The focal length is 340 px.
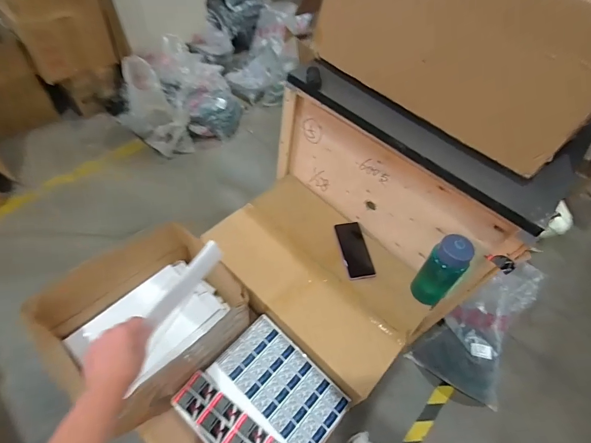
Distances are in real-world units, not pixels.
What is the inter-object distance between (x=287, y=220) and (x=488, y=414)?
103.0 cm

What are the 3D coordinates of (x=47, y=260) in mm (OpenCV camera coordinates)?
(-1241, 197, 1720)

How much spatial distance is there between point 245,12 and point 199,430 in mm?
2448

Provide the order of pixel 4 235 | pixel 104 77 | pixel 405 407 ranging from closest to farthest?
1. pixel 405 407
2. pixel 4 235
3. pixel 104 77

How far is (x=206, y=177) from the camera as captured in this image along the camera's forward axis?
2071mm

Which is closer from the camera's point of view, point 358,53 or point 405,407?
point 358,53

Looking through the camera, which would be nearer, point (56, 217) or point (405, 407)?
point (405, 407)

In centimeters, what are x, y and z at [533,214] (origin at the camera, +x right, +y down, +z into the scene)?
(42.6, -1.2, 61.3)

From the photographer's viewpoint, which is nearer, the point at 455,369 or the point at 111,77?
the point at 455,369

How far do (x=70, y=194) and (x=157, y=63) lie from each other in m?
0.900

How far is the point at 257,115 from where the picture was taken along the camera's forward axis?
2.236 m

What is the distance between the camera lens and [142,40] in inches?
77.93

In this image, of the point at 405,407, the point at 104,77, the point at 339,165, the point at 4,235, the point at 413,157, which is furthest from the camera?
the point at 104,77

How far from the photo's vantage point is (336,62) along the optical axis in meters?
0.773

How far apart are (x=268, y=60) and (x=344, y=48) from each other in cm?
173.8

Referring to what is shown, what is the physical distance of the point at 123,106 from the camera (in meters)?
2.005

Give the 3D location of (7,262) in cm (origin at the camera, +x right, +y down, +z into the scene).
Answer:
(-135.9, 19.3, 161.9)

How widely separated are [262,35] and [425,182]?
85.88 inches

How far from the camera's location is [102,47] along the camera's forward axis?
1736 millimetres

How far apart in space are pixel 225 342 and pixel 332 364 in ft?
0.821

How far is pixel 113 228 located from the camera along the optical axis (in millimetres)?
1849

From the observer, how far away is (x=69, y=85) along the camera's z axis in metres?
1.795

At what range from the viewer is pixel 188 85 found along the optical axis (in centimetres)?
186.3
